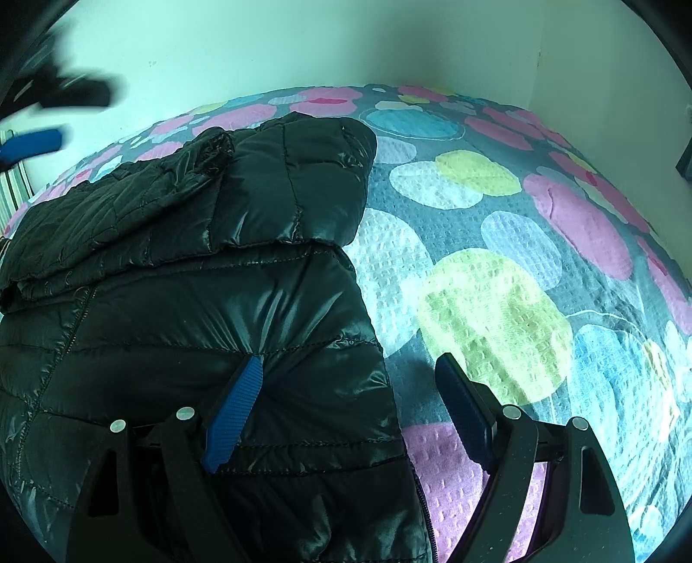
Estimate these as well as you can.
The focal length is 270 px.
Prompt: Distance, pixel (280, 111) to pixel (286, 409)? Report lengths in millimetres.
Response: 451 millimetres

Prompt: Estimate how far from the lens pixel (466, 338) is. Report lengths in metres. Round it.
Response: 0.13 metres

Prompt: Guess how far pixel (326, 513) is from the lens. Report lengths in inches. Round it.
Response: 3 inches

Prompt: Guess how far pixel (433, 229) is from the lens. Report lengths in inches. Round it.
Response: 7 inches

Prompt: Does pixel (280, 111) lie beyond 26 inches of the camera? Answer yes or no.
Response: no

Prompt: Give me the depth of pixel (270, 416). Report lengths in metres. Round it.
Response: 0.10 metres

